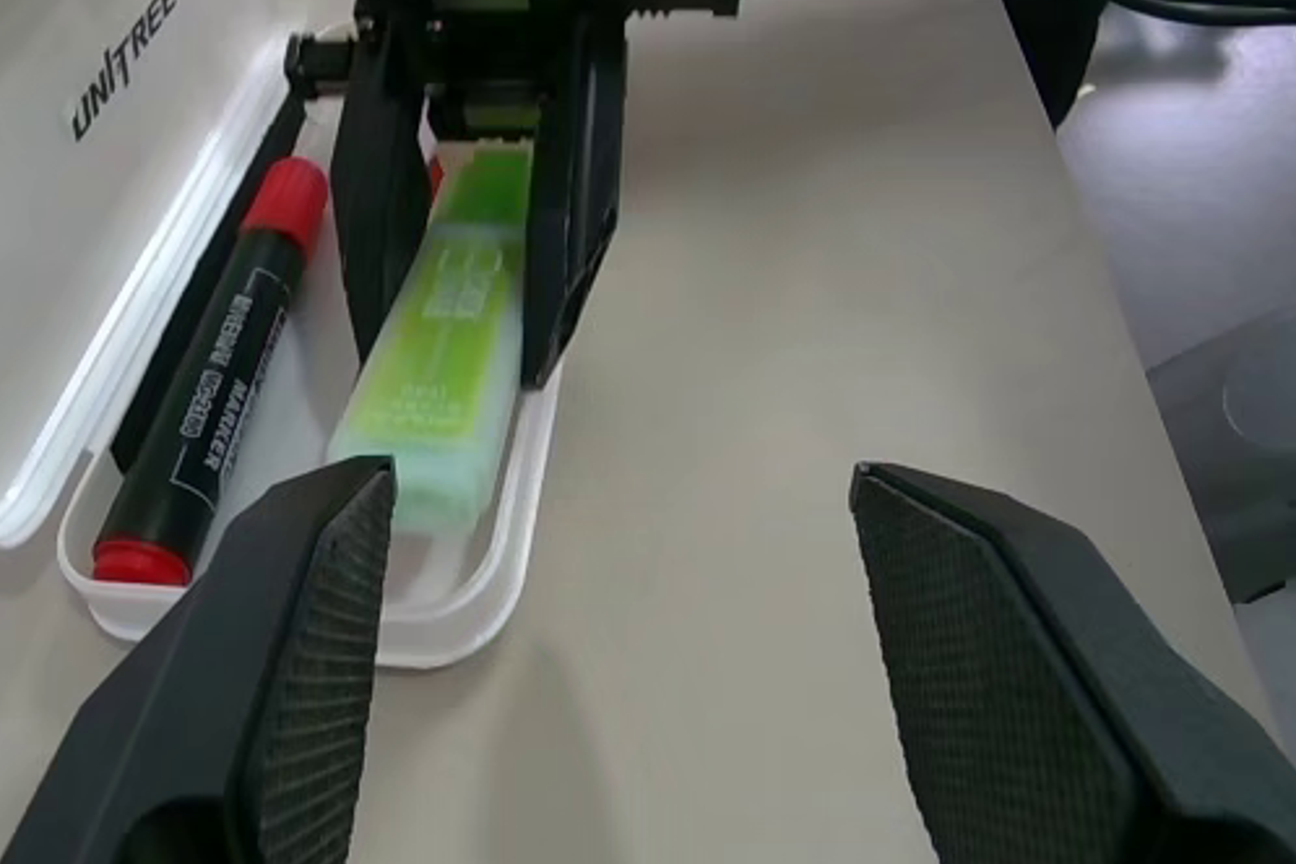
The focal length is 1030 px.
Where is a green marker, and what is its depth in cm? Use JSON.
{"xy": [441, 347], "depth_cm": 17.2}
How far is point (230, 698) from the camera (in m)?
0.064
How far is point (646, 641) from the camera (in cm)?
17.8
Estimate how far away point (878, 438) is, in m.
0.201
